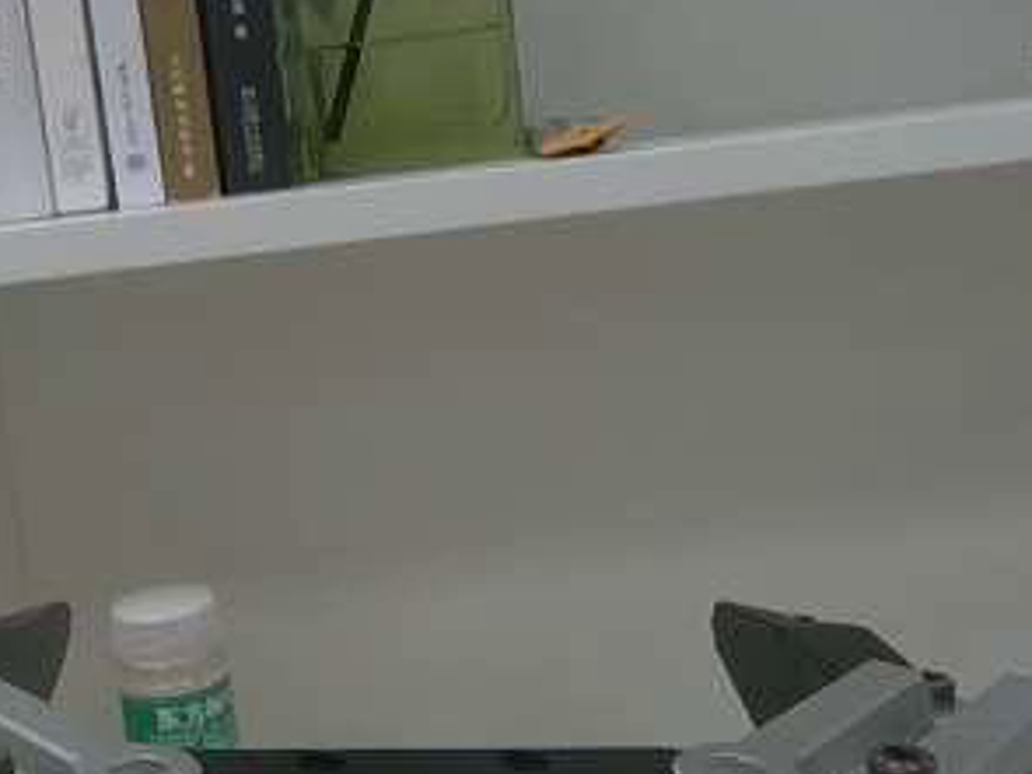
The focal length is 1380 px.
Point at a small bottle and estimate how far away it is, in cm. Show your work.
Pixel: (166, 635)
Endpoints: (120, 678), (224, 662)
Size in pixels = sqrt((224 - 120)^2 + (678 - 662)^2) = 105 px
Real size: about 3.7 cm
Depth = focal length * real size / size in pixels = 1380 * 3.7 / 105 = 48.6 cm
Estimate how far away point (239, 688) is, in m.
0.712
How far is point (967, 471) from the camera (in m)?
0.703
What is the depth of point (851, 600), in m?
0.708
